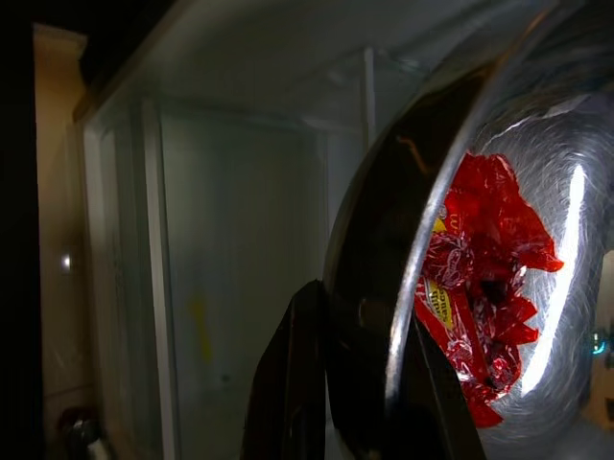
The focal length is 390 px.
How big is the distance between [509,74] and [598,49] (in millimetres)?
69

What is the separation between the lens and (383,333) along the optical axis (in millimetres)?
68

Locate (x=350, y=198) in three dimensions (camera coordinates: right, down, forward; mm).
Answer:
(9, -6, 82)

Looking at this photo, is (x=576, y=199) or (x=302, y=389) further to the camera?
(x=576, y=199)

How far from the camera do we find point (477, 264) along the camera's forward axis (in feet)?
0.434

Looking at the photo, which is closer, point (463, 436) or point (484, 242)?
point (463, 436)

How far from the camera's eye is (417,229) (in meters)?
0.065

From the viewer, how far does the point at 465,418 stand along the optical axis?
0.065m

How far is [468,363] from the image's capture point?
0.133 metres

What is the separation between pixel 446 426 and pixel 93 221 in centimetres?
64.7

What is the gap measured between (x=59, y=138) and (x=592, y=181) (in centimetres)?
71.5

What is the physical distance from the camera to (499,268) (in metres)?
0.137

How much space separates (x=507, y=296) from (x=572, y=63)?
0.078m

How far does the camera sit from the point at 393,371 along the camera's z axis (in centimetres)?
6.7

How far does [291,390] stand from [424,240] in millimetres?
34

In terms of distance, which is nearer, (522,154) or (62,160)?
(522,154)

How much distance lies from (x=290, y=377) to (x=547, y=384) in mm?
150

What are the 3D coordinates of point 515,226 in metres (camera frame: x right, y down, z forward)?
(0.074, 0.000, 0.137)

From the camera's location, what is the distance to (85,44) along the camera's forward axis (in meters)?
0.644

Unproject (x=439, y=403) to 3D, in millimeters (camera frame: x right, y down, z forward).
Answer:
(22, 30, 65)

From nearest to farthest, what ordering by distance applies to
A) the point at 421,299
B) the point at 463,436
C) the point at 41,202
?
the point at 463,436, the point at 421,299, the point at 41,202

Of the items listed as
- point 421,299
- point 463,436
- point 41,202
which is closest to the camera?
point 463,436

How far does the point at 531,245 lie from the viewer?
14.7 cm
